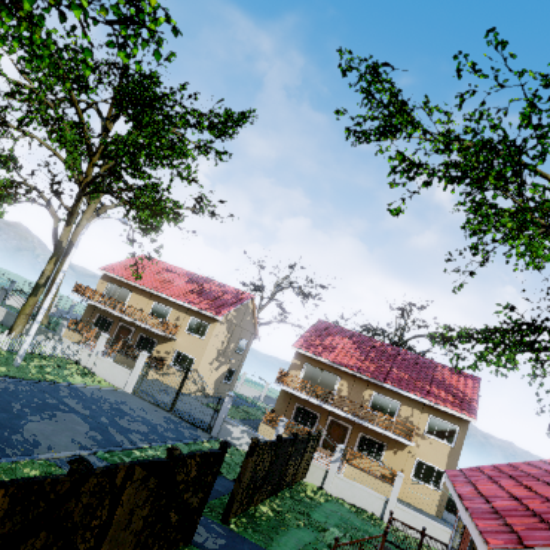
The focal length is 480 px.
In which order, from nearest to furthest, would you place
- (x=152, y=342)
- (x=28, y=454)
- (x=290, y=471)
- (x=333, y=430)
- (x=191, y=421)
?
(x=28, y=454) → (x=290, y=471) → (x=191, y=421) → (x=333, y=430) → (x=152, y=342)

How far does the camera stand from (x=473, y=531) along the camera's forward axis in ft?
29.7

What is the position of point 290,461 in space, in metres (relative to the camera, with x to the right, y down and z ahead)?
(0.62, 7.95, 21.19)

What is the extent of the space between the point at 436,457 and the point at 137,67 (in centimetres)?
3457

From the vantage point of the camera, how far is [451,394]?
1386 inches

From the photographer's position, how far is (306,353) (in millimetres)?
37057

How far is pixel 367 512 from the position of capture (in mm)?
24599

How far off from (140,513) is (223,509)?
24.4 feet

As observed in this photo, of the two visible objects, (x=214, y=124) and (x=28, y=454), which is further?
(x=214, y=124)

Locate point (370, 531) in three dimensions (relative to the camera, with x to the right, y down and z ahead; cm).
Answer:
(399, 1070, 2106)

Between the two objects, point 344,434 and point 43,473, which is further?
point 344,434

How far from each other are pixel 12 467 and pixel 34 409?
621cm

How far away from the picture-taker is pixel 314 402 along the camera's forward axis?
110 feet

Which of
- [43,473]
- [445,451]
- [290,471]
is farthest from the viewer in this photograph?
[445,451]

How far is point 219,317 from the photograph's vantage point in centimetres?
3975

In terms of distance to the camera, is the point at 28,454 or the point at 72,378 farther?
the point at 72,378

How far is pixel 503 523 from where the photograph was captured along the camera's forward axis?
8.48 m

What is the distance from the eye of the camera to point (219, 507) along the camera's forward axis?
1622 cm

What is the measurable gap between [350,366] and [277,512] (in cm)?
1900

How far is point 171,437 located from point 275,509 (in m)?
7.00

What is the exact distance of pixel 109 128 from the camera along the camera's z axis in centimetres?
3042

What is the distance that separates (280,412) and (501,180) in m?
23.6

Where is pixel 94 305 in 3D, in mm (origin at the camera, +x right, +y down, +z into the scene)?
(-16916, 2692, 44010)
